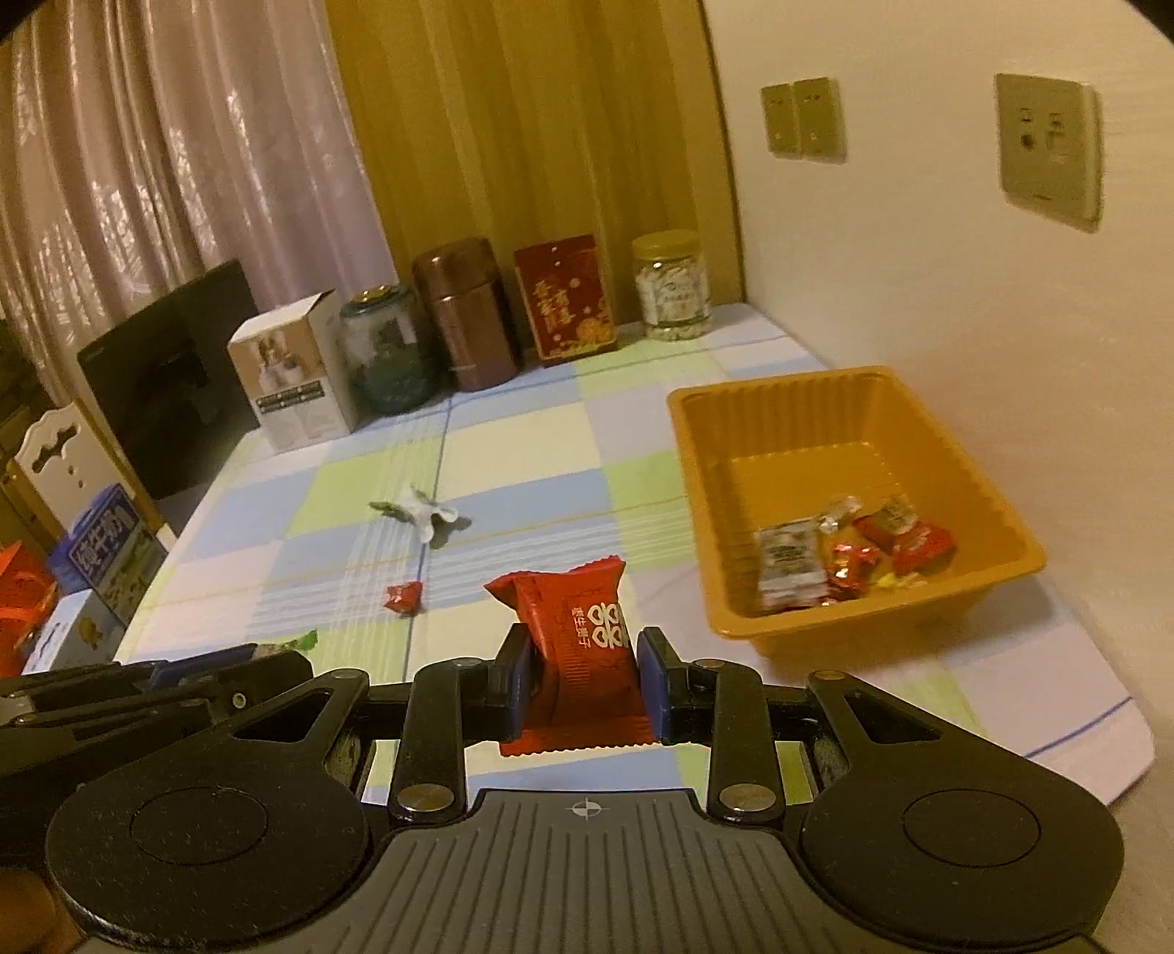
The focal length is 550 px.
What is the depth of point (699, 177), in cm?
67.2
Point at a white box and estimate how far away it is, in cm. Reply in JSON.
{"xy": [291, 365], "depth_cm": 63.0}
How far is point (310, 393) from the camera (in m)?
0.657
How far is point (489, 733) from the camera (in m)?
0.093
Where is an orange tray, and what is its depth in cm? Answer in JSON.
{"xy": [772, 448], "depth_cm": 47.3}
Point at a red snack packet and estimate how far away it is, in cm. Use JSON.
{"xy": [588, 704], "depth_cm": 12.4}
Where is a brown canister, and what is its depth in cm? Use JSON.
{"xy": [458, 282], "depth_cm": 63.9}
